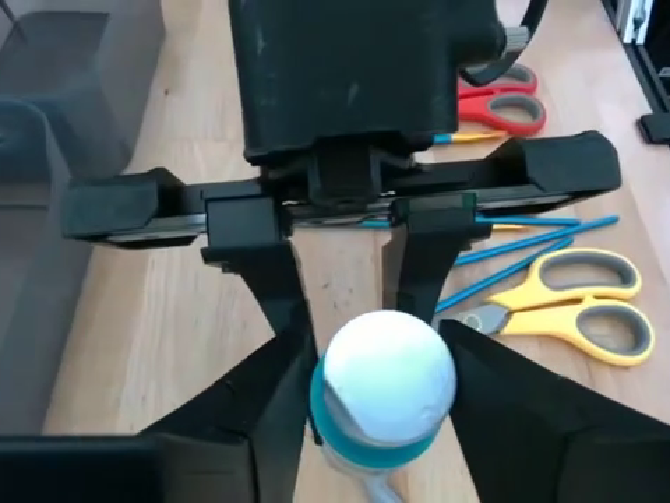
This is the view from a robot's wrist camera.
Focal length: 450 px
In this picture, how far from the camera is the point at (98,133) in cm? Answer in a sentence.

The camera's distance to the point at (98,133) comes out to 26.2cm.

I'd like to know the distance between the point at (346,376) and the point at (426,348). Measure in cm. Answer in a sentence.

The actual distance between the point at (346,376) and the point at (426,348) is close to 1.7cm.

depth of the point at (426,348)
Measure in cm. Tell me briefly.

The point at (426,348) appears at a camera distance of 8.9cm.

Give me the range from the camera to the point at (109,136). Measure in cm. Answer in a sentence.

The estimated depth of the point at (109,136) from the camera is 27.4cm.

How far off is the point at (317,133) from whoever took this picture in cm? Answer in a sentence.

The camera's distance to the point at (317,133) comes out to 10.6cm.

Estimate depth: the point at (641,352). Measure in cm. Tell me briefly.

The point at (641,352) appears at a camera distance of 25.7cm.

The point at (317,133) to the point at (593,257), how far in cm? Answer in a sentence.

The distance separating the point at (317,133) and the point at (593,257) is roughly 24.8cm.

